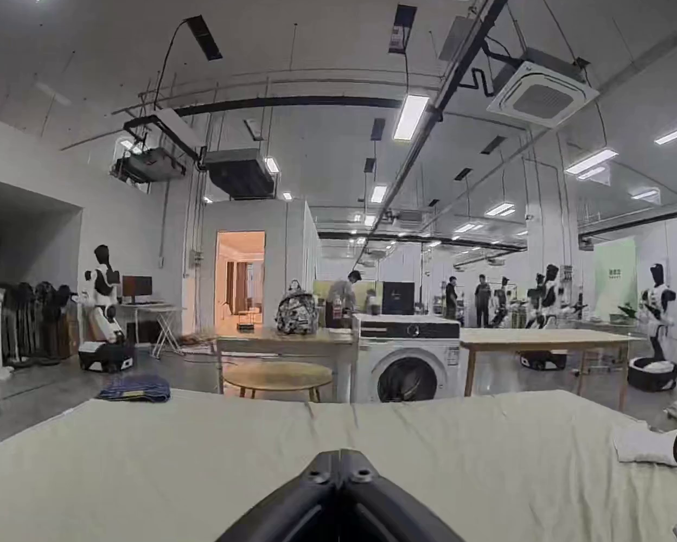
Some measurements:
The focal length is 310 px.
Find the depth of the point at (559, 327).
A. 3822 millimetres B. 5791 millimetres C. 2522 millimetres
A

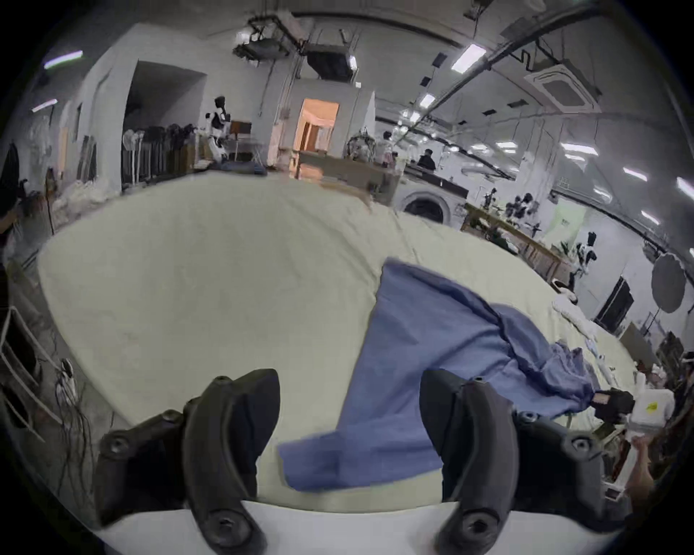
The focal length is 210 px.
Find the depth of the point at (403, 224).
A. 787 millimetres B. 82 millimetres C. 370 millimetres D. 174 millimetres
A

